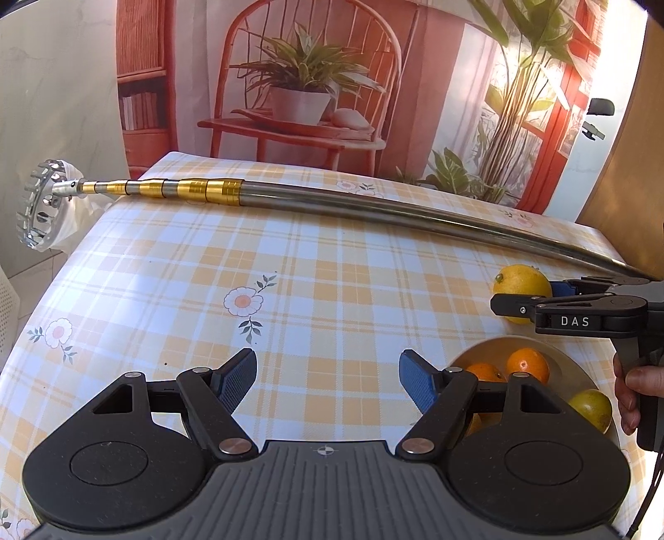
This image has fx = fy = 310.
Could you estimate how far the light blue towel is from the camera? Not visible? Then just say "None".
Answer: None
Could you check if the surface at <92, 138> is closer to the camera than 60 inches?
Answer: Yes
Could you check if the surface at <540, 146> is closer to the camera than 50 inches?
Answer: Yes
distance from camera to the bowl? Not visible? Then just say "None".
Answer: Approximately 8.1 inches.
